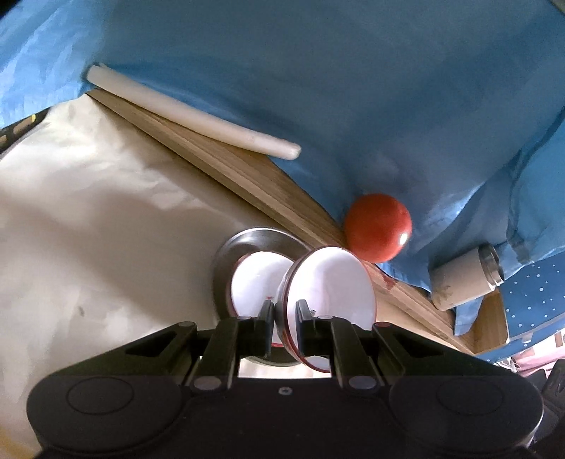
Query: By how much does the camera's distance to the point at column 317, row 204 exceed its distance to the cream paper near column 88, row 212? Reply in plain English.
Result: Depth difference is 86 mm.
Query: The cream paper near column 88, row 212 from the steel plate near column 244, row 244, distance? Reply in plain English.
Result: I get 149 mm.
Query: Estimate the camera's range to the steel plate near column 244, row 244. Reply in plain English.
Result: Somewhere near 224 mm.
